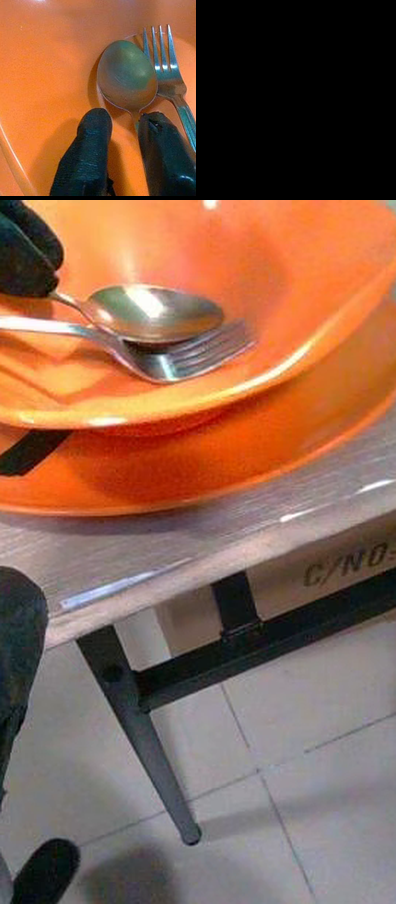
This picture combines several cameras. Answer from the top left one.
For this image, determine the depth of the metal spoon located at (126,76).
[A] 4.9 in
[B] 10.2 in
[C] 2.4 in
[A] 4.9 in

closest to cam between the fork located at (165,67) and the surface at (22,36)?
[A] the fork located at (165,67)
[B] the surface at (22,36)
[B] the surface at (22,36)

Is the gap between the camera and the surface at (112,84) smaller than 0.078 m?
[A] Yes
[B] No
[B] No

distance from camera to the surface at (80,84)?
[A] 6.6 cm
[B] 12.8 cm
[B] 12.8 cm

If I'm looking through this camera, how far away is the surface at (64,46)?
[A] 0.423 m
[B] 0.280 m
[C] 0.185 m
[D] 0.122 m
[D] 0.122 m

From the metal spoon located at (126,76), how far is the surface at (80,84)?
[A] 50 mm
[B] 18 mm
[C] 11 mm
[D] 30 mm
[D] 30 mm

